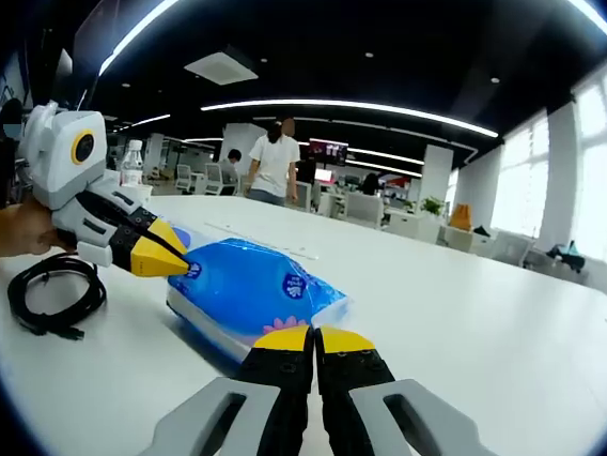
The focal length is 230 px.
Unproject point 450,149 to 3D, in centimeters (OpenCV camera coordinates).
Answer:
(377.0, -203.0, 470.6)

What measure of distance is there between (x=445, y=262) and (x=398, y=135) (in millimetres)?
5283

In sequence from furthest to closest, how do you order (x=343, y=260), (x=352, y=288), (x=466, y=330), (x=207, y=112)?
(x=207, y=112) > (x=343, y=260) > (x=352, y=288) > (x=466, y=330)

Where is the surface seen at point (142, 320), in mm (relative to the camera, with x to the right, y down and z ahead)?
(-146, 83, 154)

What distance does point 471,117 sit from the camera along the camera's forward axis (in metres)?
3.053

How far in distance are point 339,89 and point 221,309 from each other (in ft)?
14.683

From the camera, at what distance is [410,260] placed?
53.0 cm

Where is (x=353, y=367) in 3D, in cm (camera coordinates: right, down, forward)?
(1.8, 5.2, 7.2)

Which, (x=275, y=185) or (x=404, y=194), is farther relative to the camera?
(x=404, y=194)

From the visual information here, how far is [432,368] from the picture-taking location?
0.155m

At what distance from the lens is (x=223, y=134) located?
4.969 meters

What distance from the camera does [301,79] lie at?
3532mm

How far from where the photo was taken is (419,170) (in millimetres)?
4946

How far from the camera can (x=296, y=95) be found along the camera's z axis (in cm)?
417.1

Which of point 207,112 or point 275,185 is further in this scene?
point 207,112

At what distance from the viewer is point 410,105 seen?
3548 millimetres

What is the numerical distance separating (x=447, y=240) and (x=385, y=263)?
3337 millimetres

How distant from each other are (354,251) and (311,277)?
400mm

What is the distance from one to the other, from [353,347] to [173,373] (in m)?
0.126

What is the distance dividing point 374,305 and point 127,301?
0.964 ft

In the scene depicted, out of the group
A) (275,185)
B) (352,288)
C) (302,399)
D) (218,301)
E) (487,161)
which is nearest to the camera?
(302,399)

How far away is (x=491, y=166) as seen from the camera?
11.509 feet

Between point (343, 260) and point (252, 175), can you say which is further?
point (252, 175)
